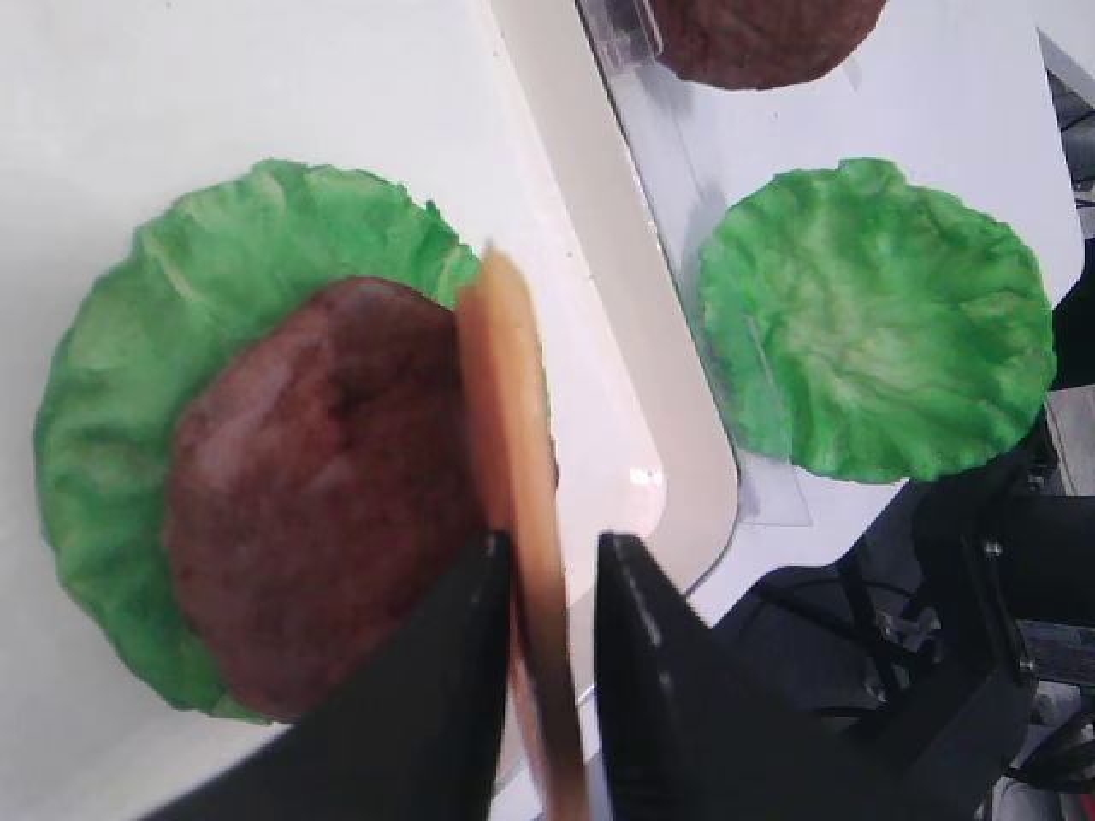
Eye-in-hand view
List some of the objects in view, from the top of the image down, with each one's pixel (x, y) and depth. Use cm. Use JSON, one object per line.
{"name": "brown burger patty", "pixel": [724, 43], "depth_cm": 26.7}
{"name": "white tray", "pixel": [500, 115], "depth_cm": 24.9}
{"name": "green lettuce leaf", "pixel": [211, 276], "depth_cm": 16.9}
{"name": "green lettuce leaf", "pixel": [868, 322], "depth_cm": 28.4}
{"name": "brown burger patty", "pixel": [320, 484], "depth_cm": 16.0}

